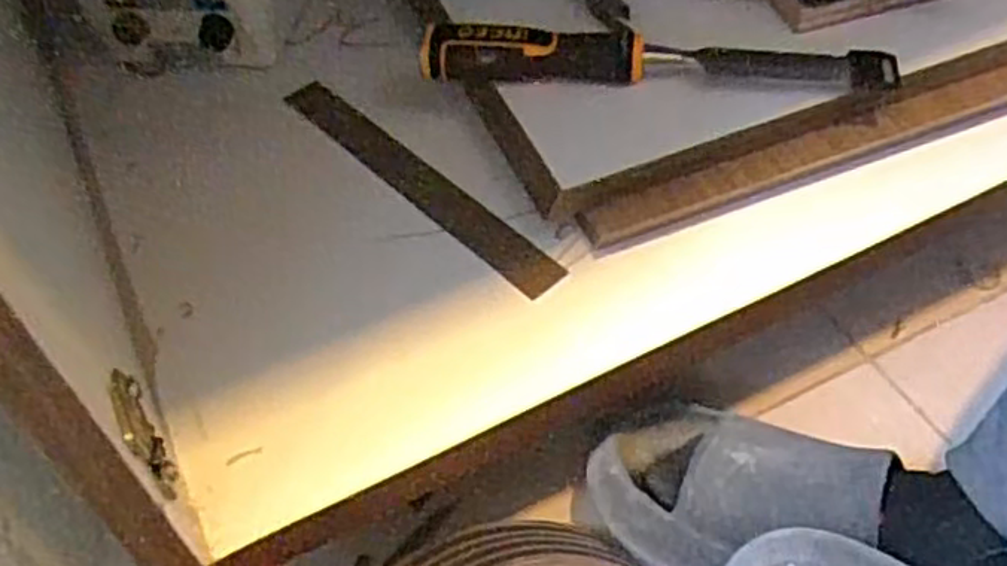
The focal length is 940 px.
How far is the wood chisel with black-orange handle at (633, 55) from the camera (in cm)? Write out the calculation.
Endpoints: (419, 52), (898, 64)
True span ≈ 27.8 cm
Apparent span = √((898 - 419)² + (64 - 52)²) = 479 px
Depth = focal length × true span / apparent span = 940 × 27.8 / 479 = 54.6 cm
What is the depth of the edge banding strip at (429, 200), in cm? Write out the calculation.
Endpoints: (296, 89), (552, 287)
True span ≈ 19.7 cm
Apparent span = √((552 - 296)² + (287 - 89)²) = 324 px
Depth = focal length × true span / apparent span = 940 × 19.7 / 324 = 57.2 cm
